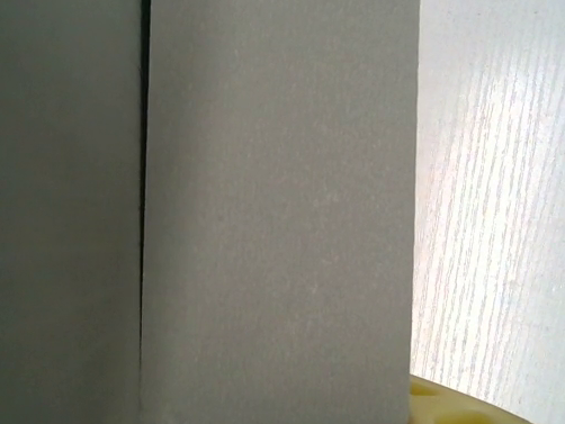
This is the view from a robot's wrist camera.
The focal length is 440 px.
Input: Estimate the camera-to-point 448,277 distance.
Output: 17.1 cm
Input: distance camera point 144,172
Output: 7.0 cm
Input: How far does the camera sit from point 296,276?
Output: 6.9 cm
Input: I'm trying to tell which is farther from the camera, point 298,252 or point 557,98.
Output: point 557,98
